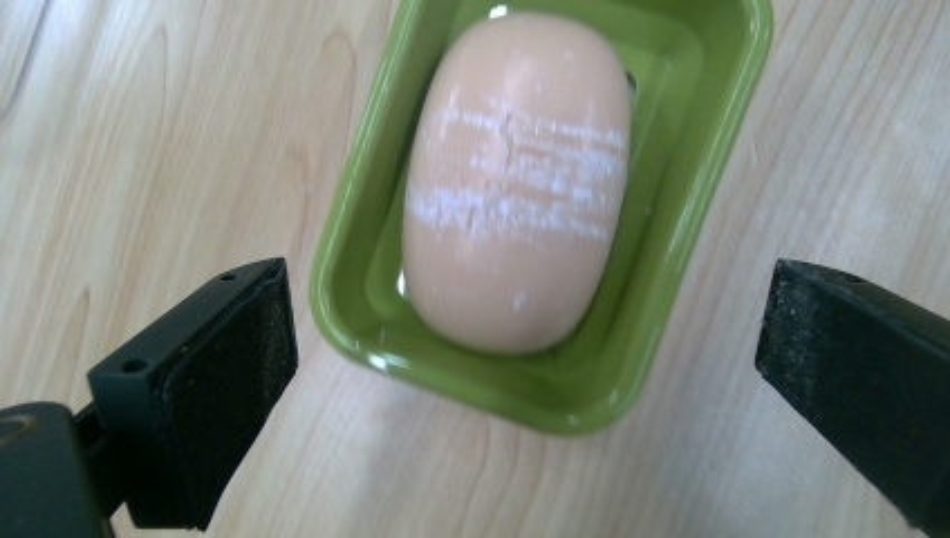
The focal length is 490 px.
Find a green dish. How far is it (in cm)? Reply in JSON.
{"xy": [359, 279], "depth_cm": 14.3}
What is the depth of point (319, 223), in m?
0.167
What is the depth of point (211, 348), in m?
0.068
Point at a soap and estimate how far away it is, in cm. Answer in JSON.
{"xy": [516, 191], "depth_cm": 12.1}
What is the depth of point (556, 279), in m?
0.124
